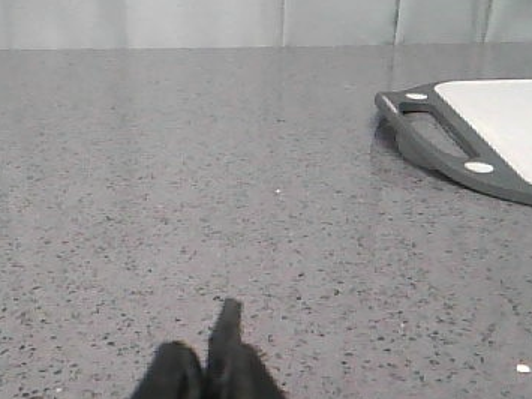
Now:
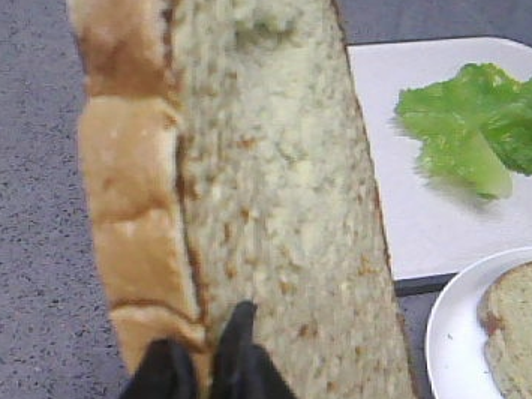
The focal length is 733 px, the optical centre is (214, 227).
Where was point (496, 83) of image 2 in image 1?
out of view
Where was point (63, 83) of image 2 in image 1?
[339, 97]
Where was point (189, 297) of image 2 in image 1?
out of view
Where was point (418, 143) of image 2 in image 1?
out of view
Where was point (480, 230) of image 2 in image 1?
out of view
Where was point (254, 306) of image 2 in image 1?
out of view
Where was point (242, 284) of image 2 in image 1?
out of view
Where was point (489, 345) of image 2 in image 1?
out of view
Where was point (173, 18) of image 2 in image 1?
out of view
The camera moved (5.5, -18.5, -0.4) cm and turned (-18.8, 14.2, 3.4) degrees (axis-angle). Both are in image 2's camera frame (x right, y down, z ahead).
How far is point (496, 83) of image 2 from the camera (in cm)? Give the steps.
Same point in image 1: out of view, so can't triangulate
Depth by eye ≈ 52.4 cm
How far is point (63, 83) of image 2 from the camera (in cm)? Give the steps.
Same point in image 1: (339, 97)
Lens distortion: small
With the camera's turn undone = (339, 97) rotated by (18.8, -14.2, -3.4) degrees = (142, -178)
Disparity in y = -178 - 83 = -261 px
Pixels from centre = -178 - 227 = -405 px
Depth = (focal length * move down - pixels from centre * move ahead) / disparity = (733 * (-18.5) - (-405) * (-0.4)) / (-261) = (-13560.5 - 162) / (-261) = -13722.5 / (-261) = 52.6 cm
